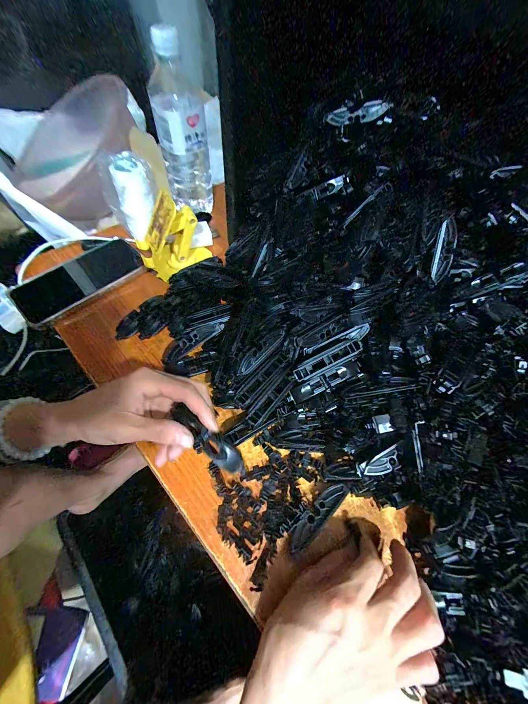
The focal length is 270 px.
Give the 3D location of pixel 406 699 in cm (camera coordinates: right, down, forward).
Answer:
(10.5, 25.7, 19.6)

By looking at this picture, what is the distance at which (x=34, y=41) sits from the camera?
505mm

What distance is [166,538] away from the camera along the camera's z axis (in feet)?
2.013

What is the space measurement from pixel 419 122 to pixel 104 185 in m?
0.419

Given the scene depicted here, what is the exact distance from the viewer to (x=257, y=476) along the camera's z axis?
26.6 cm

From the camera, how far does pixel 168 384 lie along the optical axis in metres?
0.220

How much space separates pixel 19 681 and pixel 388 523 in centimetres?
48.7

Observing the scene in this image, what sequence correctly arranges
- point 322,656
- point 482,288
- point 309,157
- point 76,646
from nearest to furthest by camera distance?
1. point 322,656
2. point 482,288
3. point 309,157
4. point 76,646

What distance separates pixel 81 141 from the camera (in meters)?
0.726

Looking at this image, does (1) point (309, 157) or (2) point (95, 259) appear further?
(2) point (95, 259)

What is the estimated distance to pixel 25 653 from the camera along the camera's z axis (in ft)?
1.119

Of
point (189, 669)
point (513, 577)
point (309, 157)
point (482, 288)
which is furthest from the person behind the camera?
point (189, 669)

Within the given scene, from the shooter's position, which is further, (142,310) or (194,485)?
(142,310)

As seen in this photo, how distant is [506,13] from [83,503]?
84.3cm

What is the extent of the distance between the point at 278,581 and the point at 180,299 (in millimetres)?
322

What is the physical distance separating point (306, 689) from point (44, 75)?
1110 millimetres

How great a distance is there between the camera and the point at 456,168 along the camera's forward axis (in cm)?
32.1

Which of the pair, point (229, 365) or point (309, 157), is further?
point (309, 157)

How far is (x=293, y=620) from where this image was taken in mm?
180

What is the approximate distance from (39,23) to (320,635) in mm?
864

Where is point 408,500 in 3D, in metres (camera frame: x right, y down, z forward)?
(0.129, 0.133, 0.238)

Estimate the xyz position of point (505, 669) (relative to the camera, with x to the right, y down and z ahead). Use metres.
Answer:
(0.163, 0.214, 0.179)

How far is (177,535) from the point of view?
619 millimetres
